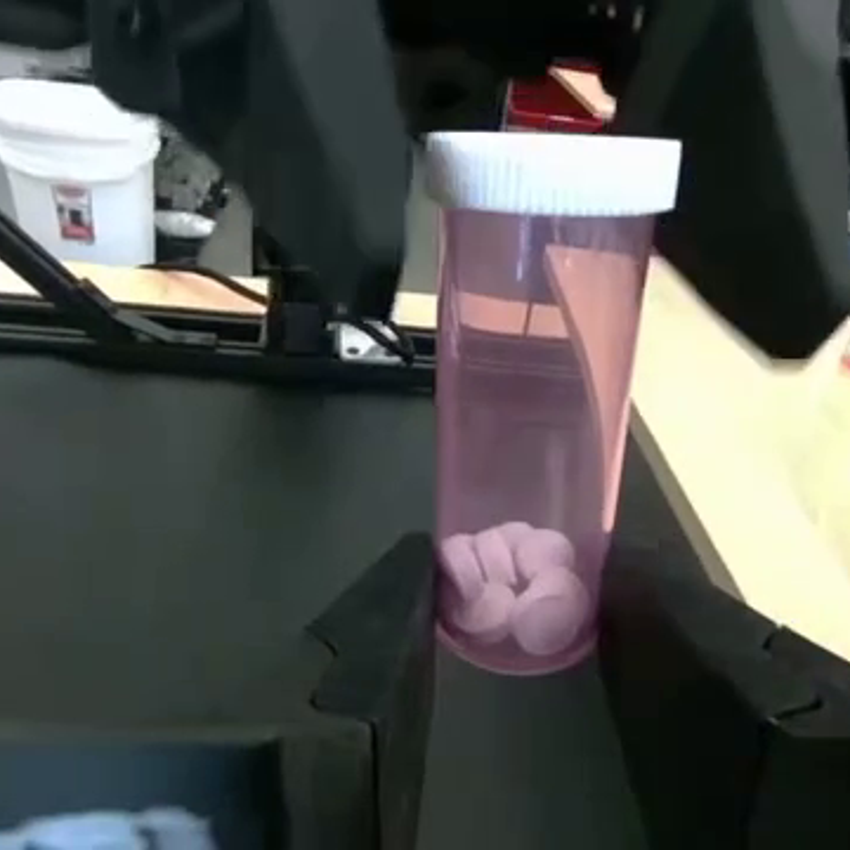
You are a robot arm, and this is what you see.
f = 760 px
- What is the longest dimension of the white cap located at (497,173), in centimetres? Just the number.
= 2.5
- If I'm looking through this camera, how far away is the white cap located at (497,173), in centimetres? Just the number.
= 7.2
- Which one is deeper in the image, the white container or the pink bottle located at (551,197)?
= white container
